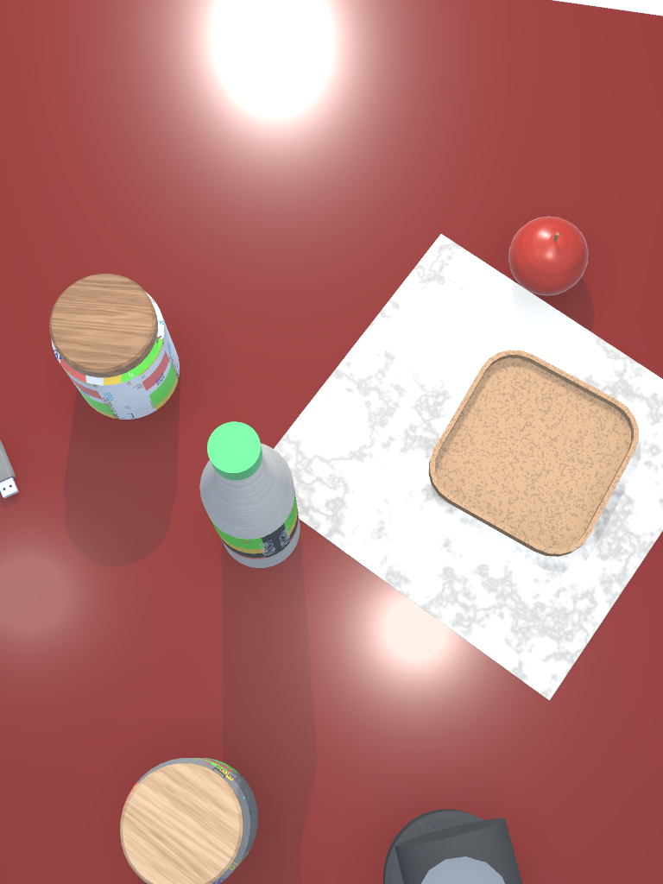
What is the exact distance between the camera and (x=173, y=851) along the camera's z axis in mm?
689

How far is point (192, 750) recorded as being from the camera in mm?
801

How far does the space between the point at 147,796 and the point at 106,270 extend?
0.42 metres

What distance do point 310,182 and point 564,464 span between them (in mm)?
314

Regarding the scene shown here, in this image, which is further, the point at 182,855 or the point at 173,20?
the point at 173,20

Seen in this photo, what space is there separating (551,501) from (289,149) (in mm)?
366

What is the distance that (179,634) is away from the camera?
2.702 feet

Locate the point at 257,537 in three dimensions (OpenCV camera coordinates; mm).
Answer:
(-48, 62, 723)

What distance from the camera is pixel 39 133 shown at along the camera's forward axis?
3.080ft

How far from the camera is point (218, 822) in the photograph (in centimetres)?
69.4

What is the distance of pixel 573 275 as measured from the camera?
0.86 metres

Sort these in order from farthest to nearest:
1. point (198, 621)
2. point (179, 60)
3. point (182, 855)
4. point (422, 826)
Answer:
point (179, 60) > point (198, 621) > point (422, 826) > point (182, 855)

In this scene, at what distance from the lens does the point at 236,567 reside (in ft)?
2.75

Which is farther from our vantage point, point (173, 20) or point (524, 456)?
point (173, 20)

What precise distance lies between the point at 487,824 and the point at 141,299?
417mm

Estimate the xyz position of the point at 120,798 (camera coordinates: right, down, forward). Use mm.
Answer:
(-151, 255, 792)

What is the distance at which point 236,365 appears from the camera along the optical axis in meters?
0.88
